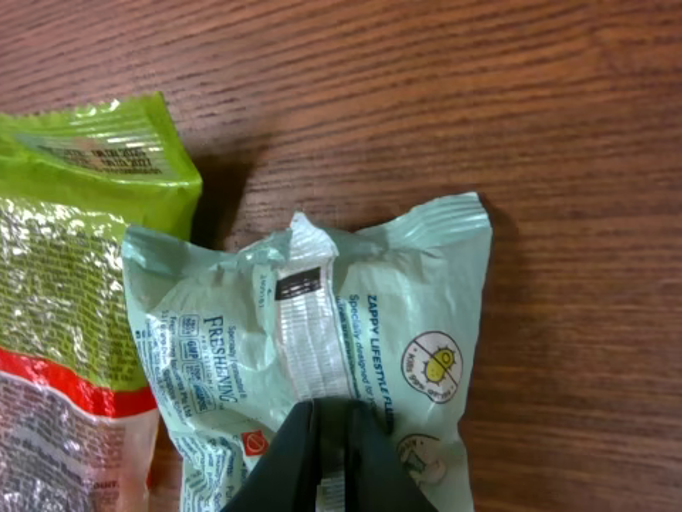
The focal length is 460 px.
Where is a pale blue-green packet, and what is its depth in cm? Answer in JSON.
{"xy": [331, 313], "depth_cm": 9.1}
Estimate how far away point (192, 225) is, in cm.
13.0
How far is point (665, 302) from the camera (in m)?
0.09
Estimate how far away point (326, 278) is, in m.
0.09
